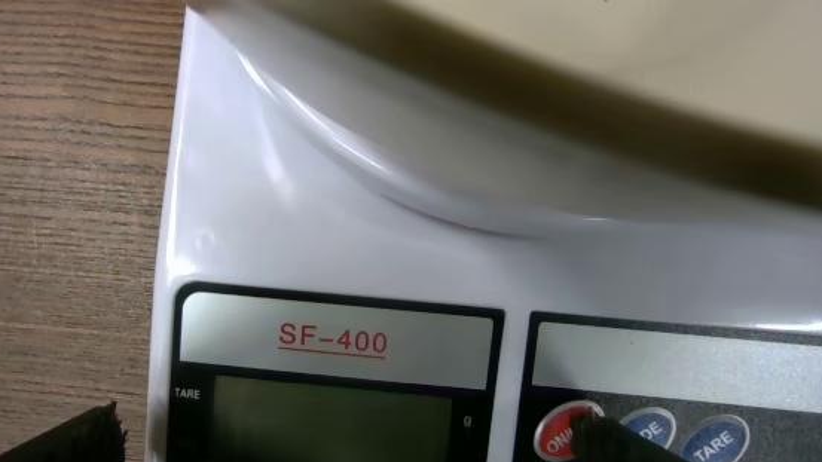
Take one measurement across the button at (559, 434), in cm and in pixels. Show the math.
True size ~ 1.5 cm
Opposite edges: (544, 460), (582, 400)
Size in the image = sqrt((582 - 544)**2 + (460 - 400)**2) = 71 px
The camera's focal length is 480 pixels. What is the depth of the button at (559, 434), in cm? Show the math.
Distance = focal length * true size / size in the image = 480 * 1.5 / 71 = 10.1 cm
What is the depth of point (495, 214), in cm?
9.5
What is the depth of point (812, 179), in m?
0.096
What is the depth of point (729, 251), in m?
0.096
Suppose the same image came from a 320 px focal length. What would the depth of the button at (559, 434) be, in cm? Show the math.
Distance = focal length * true size / size in the image = 320 * 1.5 / 71 = 6.8 cm
